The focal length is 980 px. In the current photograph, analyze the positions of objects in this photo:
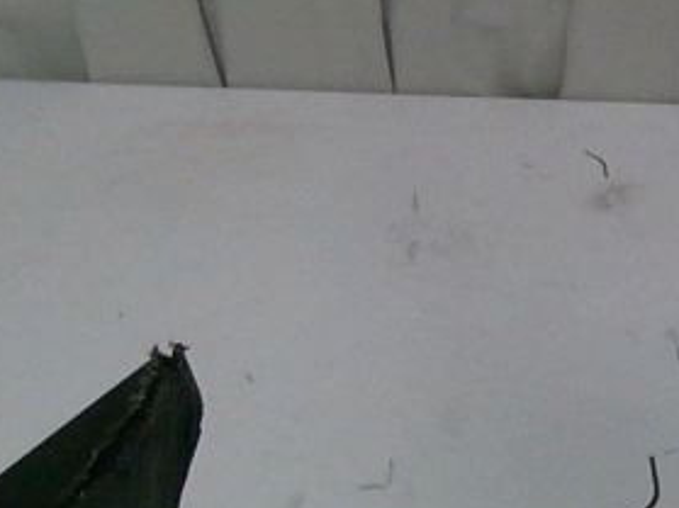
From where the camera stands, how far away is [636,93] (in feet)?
2.15

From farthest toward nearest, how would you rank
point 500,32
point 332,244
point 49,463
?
point 500,32 → point 332,244 → point 49,463

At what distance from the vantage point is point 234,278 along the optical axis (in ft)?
1.75

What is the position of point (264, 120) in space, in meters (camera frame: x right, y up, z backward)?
(-0.050, 0.091, -0.667)

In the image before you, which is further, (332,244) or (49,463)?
(332,244)

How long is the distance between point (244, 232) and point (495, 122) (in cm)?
19.6

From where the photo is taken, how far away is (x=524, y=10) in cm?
62.5

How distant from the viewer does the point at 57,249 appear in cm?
56.4

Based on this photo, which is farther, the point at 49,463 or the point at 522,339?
the point at 522,339

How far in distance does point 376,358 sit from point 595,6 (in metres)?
0.29

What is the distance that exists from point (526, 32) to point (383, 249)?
0.20 m

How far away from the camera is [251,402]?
1.503 feet

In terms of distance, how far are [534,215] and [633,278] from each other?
0.08 meters

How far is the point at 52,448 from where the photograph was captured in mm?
88

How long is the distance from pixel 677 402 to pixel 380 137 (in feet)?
0.93

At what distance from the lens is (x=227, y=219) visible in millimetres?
575

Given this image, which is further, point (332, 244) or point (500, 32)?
point (500, 32)

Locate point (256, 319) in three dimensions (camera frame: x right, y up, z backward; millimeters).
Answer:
(-40, -32, -506)

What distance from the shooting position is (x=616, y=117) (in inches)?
25.71

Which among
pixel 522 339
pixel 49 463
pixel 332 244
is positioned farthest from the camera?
pixel 332 244

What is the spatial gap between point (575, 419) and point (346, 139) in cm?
27.5

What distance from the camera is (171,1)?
65.8cm

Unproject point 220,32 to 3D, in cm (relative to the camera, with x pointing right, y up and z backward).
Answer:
(-8.1, 15.3, -67.6)
